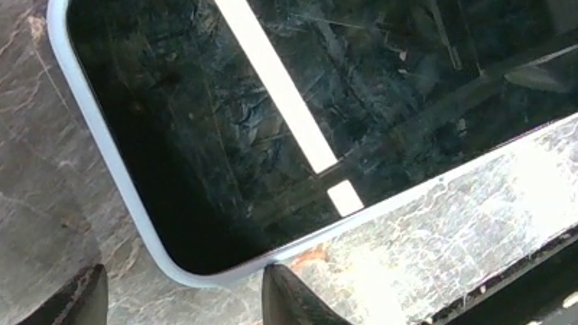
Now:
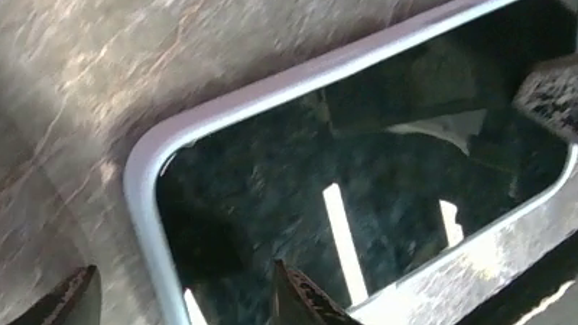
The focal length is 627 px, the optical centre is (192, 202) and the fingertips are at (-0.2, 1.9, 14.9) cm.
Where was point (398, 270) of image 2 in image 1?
[443, 158]
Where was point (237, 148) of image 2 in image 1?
out of view
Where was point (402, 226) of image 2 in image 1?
[440, 95]
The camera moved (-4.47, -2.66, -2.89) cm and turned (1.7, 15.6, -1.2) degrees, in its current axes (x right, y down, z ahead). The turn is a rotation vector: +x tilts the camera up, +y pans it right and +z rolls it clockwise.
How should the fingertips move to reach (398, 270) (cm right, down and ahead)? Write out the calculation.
Same point in image 1: (443, 158)
Lens distortion: small
Without the rotation = (443, 158) rotated by (-1.7, -15.6, 1.2) degrees = (261, 182)
Shift in x = 261 - 398 = -137 px
Pixels from centre = 261 - 192 = 69 px
Depth = (focal length × move right - pixels from centre × move ahead) / shift = (627 × (-4.47) - 69 × (-2.89)) / (-137) = (-2802.69 - (-199.41)) / (-137) = -2603.28 / (-137) = 19.0 cm
Right of the camera = (x - centre x) × depth / focal length = (398 - 192) × 19.0 / 627 = 6.2 cm
Down from the camera = (y - centre y) × depth / focal length = (270 - 202) × 19.0 / 627 = 2.1 cm
From the fingertips = (right, down, depth) - fingertips = (6.2, 2.1, 19.0) - (-0.2, 1.9, 14.9) = (6.4, 0.2, 4.1) cm
Would closing now pinch that exact spot? no
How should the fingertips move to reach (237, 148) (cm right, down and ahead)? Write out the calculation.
Same point in image 1: out of view, so can't triangulate
Depth ≈ 14.6 cm
Right of the camera = (x - centre x) × depth / focal length = (237 - 192) × 14.6 / 627 = 1.0 cm
Down from the camera = (y - centre y) × depth / focal length = (148 - 202) × 14.6 / 627 = -1.3 cm
From the fingertips = (right, down, depth) - fingertips = (1.0, -1.3, 14.6) - (-0.2, 1.9, 14.9) = (1.2, -3.2, -0.3) cm
Would closing now pinch that exact spot? no
